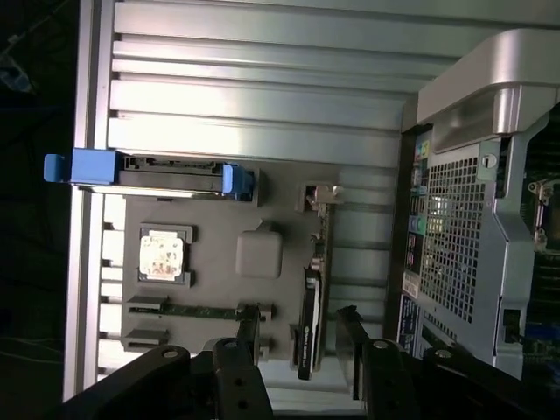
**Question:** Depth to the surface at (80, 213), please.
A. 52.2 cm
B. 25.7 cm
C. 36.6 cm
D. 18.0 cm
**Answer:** C.

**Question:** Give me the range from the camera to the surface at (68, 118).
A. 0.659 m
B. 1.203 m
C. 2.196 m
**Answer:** B.

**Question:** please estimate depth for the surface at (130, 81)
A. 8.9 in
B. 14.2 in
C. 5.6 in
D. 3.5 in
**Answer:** B.

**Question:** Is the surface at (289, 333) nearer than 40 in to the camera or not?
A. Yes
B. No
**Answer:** A.

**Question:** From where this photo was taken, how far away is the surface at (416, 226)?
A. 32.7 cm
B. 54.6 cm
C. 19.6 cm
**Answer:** A.

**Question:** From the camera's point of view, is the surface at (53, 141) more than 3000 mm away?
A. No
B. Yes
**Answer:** A.

